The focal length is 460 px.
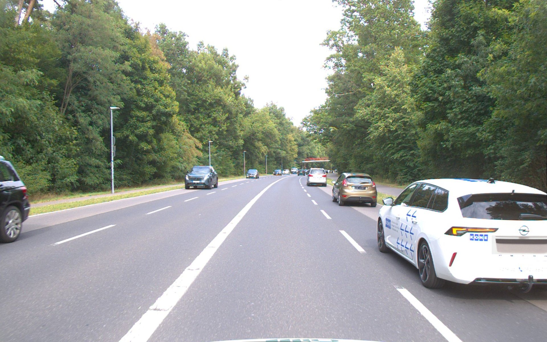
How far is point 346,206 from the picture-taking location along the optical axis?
20.0 m

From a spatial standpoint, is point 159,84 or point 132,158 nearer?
point 159,84

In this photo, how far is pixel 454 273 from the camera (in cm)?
533

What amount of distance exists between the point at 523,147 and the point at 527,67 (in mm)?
3709

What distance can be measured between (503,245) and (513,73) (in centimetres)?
1550

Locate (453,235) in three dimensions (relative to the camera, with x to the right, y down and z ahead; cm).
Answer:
(209, 76, 546)

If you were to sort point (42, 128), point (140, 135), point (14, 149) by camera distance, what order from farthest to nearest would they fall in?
point (140, 135)
point (42, 128)
point (14, 149)

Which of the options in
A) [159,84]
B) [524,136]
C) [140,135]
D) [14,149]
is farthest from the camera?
[159,84]

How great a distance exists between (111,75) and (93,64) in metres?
3.07

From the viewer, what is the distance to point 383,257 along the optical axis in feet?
27.7

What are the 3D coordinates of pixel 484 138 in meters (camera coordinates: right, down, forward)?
(10.15, -1.39, 22.60)

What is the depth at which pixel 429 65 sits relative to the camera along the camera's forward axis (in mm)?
27596

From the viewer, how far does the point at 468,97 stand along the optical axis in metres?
24.9

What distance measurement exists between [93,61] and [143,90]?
839cm

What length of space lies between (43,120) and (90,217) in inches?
584

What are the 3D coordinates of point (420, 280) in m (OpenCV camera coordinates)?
(2.07, 1.56, 6.68)

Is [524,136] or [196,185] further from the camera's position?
[196,185]

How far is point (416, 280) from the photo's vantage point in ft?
21.9

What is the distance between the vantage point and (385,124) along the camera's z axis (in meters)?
41.4

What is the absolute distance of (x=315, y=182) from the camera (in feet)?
142

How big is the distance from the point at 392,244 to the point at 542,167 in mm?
15272

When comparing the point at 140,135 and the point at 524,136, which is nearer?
the point at 524,136

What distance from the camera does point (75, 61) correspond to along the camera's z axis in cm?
3159
